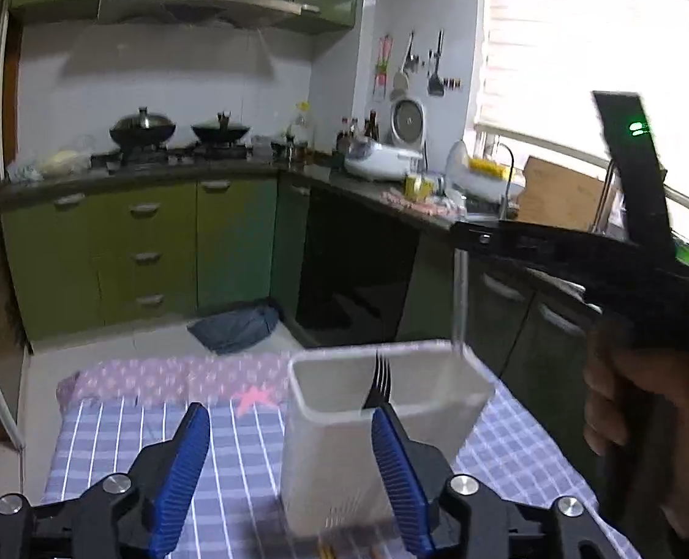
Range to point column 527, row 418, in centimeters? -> About 46.3 centimeters from the camera.
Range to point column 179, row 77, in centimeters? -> About 170.9 centimeters from the camera.
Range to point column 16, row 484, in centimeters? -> About 73.0 centimeters from the camera.
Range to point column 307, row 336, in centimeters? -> About 175.7 centimeters from the camera.
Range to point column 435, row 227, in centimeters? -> About 105.7 centimeters from the camera.
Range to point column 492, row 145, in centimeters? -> About 151.2 centimeters from the camera.
